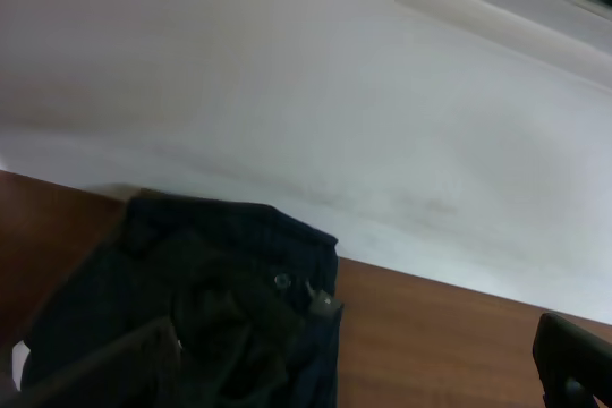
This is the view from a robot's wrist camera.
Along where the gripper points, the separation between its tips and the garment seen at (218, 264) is 239 mm.
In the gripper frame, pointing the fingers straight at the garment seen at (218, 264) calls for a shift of 144 mm left and 147 mm down.
